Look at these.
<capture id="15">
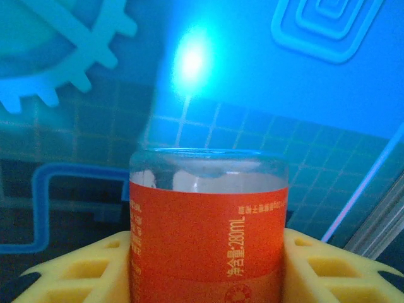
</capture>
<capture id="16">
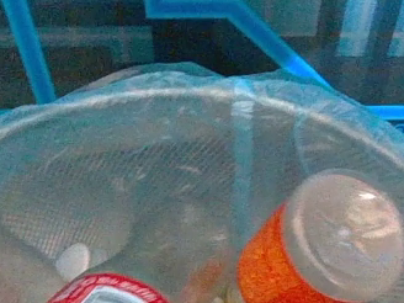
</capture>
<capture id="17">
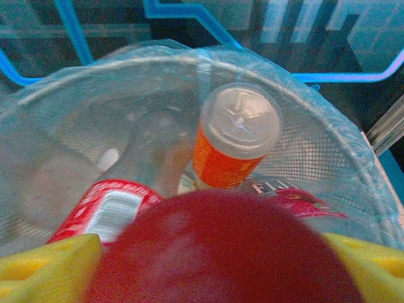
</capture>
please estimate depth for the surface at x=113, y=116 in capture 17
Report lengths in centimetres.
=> approx. 22 centimeters
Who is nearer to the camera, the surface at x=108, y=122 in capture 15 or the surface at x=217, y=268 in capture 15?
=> the surface at x=217, y=268 in capture 15
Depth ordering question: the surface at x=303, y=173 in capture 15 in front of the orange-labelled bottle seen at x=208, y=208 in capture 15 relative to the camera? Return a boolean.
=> false
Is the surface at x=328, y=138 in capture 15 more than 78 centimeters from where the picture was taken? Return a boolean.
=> false
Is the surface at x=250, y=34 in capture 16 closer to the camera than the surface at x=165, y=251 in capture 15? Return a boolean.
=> false
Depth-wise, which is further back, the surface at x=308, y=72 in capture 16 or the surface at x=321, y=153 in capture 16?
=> the surface at x=308, y=72 in capture 16
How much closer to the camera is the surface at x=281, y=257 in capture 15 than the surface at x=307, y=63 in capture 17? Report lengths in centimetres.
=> 29 centimeters
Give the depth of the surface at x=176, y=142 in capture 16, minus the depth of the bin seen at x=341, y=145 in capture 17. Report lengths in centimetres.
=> 10 centimeters
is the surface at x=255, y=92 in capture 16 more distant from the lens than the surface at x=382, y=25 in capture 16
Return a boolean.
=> false
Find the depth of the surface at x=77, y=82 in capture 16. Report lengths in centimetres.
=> approx. 41 centimeters
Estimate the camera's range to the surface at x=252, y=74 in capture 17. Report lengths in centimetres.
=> approx. 19 centimeters
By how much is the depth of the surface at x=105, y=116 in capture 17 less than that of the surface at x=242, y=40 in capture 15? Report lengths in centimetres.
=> 4 centimeters
